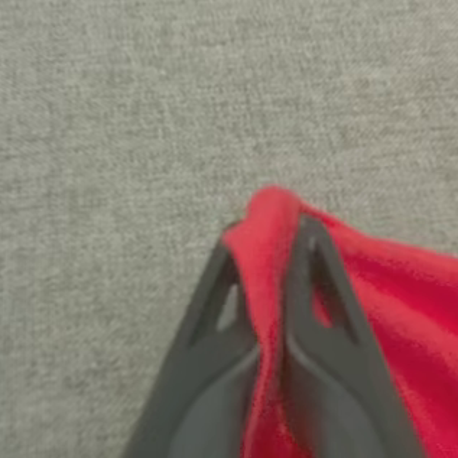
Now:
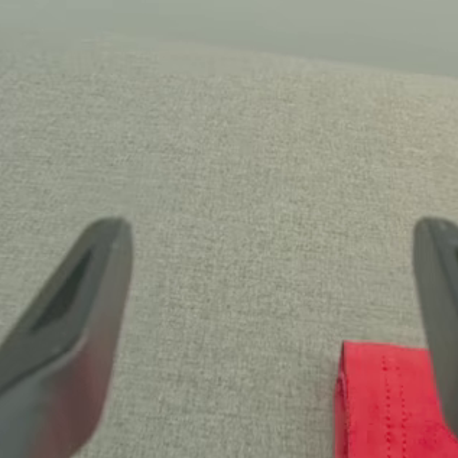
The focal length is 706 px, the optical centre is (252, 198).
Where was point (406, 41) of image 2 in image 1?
out of view
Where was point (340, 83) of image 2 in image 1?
out of view
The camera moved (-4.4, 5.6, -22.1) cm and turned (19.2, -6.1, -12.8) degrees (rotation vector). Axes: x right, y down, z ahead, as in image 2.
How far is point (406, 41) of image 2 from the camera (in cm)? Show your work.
Match in image 1: out of view, so can't triangulate
Depth by eye ≈ 76.3 cm
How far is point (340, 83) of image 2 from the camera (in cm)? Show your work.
Match in image 1: out of view, so can't triangulate
Depth by eye ≈ 43.5 cm
